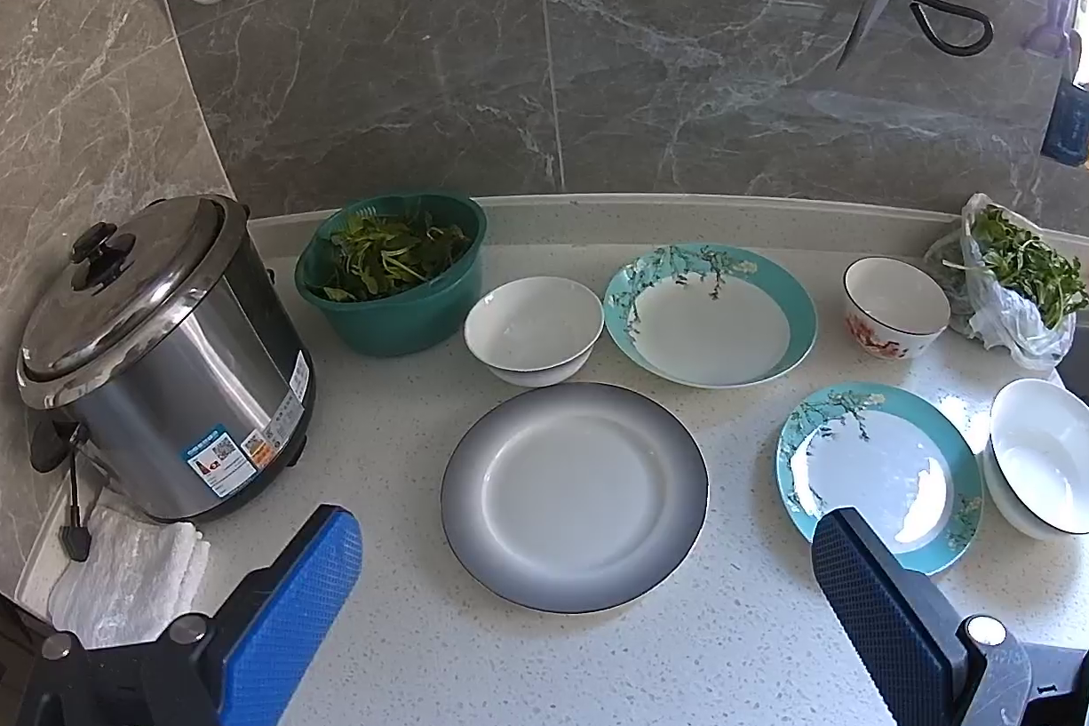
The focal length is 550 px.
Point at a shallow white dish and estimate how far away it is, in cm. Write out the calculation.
Position in the image: (531, 330)
Edge pixels: (464, 331), (600, 331)
Apparent size = 600 - 464 = 136 px
Actual size: about 11.5 cm
Depth = focal length * actual size / apparent size = 550 * 11.5 / 136 = 46.5 cm
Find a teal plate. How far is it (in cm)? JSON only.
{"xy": [877, 450], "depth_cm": 40.0}
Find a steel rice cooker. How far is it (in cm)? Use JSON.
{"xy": [166, 342], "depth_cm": 28.7}
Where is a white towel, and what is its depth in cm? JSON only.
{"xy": [141, 574], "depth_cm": 32.5}
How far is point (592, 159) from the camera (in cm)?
56.0
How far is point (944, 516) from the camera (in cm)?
35.0
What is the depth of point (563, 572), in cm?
35.3
